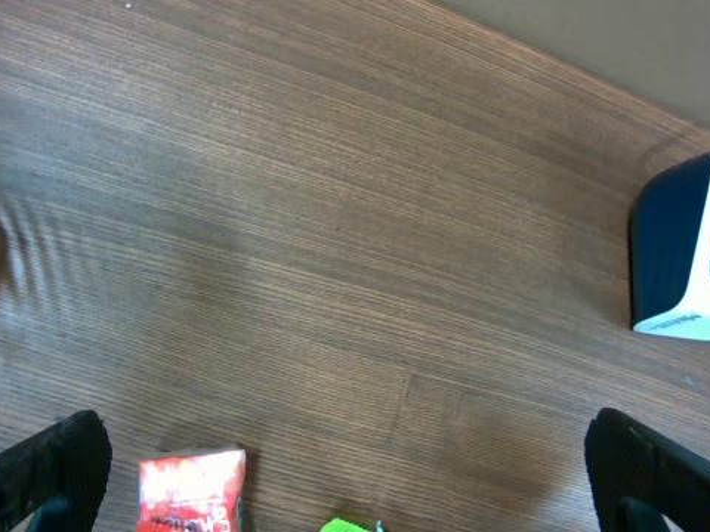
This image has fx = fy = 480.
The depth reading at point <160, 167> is 30.2 centimetres.
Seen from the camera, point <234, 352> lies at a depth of 28.6 centimetres.
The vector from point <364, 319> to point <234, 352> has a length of 8.3 centimetres.
